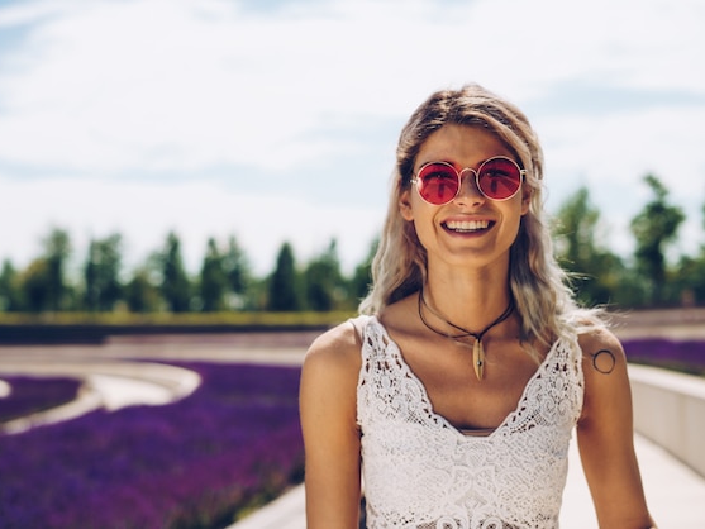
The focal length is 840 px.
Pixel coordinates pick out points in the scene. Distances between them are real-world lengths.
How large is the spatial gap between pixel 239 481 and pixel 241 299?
59289 millimetres

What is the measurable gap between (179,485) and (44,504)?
0.90m

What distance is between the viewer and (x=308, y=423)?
2.18 meters

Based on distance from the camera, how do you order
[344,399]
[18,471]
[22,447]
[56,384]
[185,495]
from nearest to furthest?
[344,399] < [185,495] < [18,471] < [22,447] < [56,384]

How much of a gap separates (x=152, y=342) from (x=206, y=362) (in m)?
14.0

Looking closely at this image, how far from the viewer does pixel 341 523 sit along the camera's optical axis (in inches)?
85.2

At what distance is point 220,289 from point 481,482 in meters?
56.8

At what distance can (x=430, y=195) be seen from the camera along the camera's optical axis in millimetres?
2252

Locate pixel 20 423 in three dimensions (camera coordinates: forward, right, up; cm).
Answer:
(1276, -506, -242)

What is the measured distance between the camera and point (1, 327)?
38.9 m

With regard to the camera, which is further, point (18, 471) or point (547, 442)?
point (18, 471)

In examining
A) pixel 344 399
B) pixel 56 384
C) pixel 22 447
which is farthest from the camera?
pixel 56 384

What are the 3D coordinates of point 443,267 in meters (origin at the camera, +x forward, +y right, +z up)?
(2.38, 0.26, -0.01)

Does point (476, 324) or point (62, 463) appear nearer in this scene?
point (476, 324)

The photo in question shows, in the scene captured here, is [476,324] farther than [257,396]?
No

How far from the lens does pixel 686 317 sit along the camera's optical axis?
2777 cm

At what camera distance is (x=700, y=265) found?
4608cm

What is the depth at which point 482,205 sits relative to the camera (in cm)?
224

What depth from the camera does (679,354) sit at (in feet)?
39.2

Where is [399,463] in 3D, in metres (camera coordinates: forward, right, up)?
(2.17, 0.12, -0.51)

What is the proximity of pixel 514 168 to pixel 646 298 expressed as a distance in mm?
75536

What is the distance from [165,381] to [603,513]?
19376 millimetres

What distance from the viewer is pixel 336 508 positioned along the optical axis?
7.10 feet
